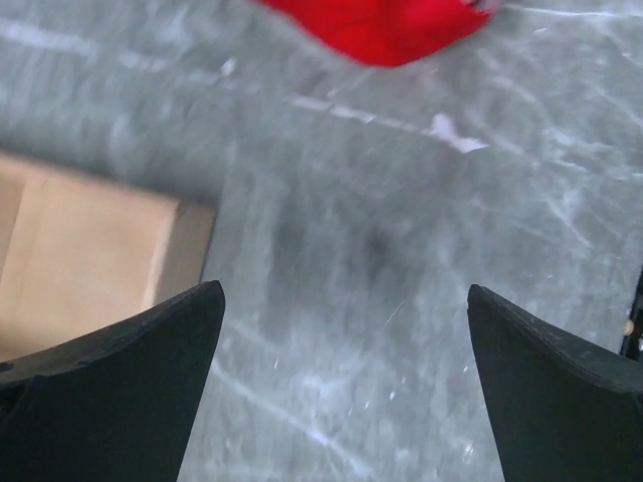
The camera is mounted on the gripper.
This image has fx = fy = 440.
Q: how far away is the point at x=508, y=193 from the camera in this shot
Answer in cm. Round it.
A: 23 cm or so.
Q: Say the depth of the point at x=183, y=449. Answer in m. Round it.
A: 0.12 m or so.
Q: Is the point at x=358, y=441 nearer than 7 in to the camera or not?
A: No.
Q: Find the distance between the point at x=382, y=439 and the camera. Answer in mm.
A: 245 mm or so.
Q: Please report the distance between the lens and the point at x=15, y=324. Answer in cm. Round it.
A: Looks like 27 cm.
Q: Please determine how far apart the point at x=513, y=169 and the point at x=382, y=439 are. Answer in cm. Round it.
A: It's about 17 cm.
